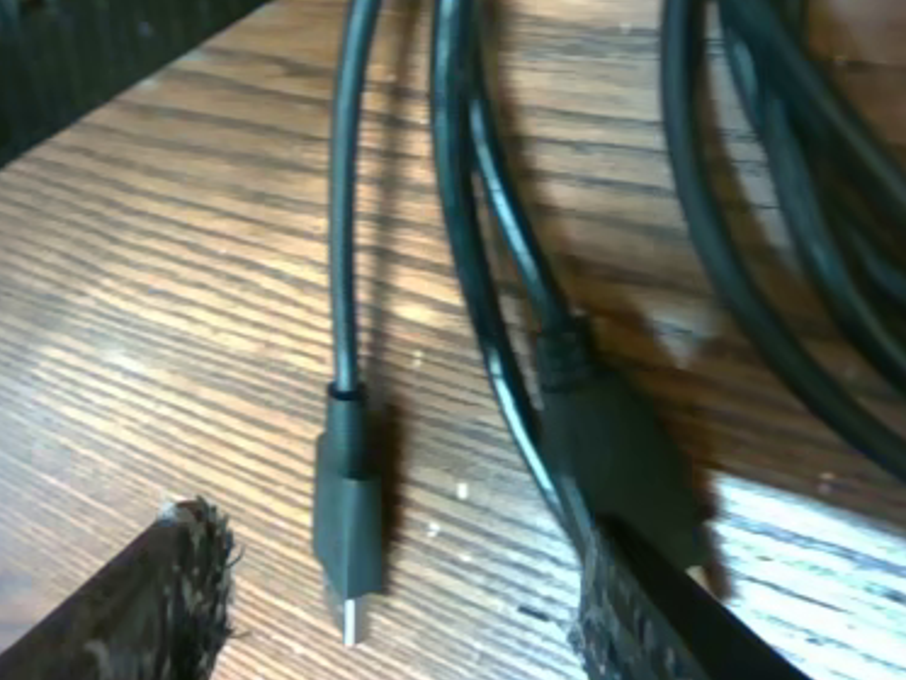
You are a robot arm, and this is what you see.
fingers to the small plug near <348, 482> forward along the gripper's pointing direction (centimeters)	2.9
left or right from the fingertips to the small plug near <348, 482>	left
